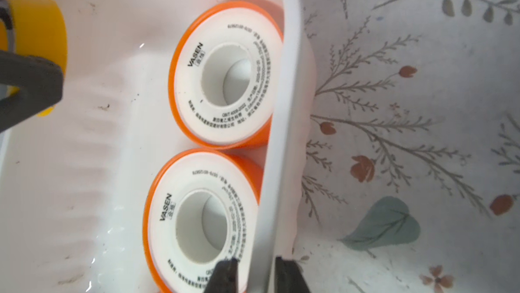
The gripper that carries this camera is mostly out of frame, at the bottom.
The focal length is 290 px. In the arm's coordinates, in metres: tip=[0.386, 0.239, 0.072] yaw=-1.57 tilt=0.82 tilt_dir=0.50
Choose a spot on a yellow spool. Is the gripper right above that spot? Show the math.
Yellow spool: at (32, 31)
Where the gripper would land: (256, 279)
Gap right in the picture ≈ -0.084 m
Gap up in the picture ≈ 0.084 m
Picture right, in the arm's axes = (cos(yaw), sin(yaw)) = (cos(-1.57), sin(-1.57)) = (0.001, -1.000)
Picture up, in the arm's axes = (-sin(yaw), cos(yaw)) = (1.000, 0.001)
Move = gap right × picture right + gap up × picture up = -0.084 × (0.001, -1.000) + 0.084 × (1.000, 0.001) = (0.084, 0.084) m
Goal = tip + move = (0.386, 0.239) + (0.084, 0.084) = (0.470, 0.323) m
Distance to move = √(0.084² + 0.084²) = 0.119 m
Lined up (within 0.02 m)? 0.119 ≥ 0.02, so no
